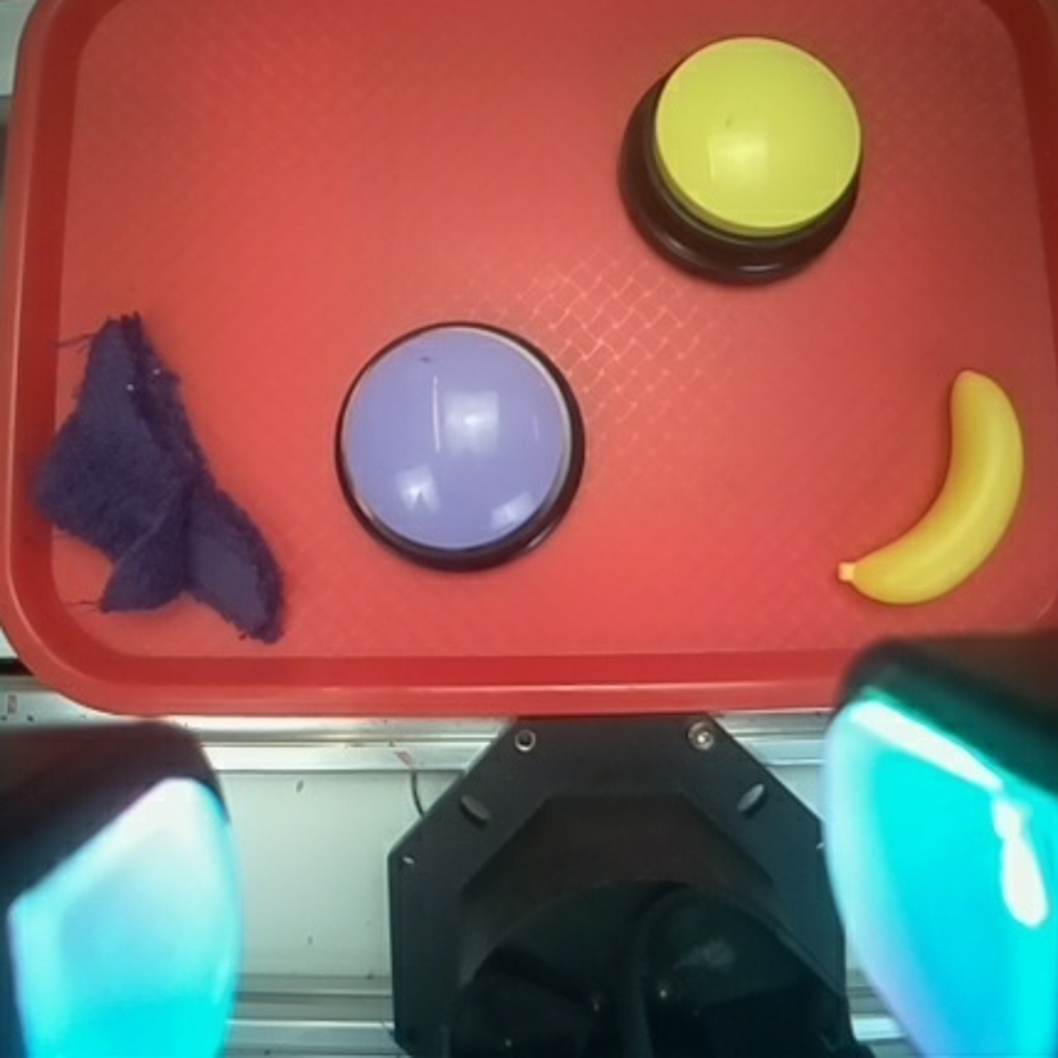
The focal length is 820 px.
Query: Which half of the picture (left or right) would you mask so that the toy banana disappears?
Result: Right.
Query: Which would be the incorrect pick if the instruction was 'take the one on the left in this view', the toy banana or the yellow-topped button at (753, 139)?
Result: The toy banana.
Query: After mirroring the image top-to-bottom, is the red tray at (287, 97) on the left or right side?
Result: Left.
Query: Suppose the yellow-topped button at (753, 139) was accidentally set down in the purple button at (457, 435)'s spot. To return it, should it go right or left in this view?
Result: Right.
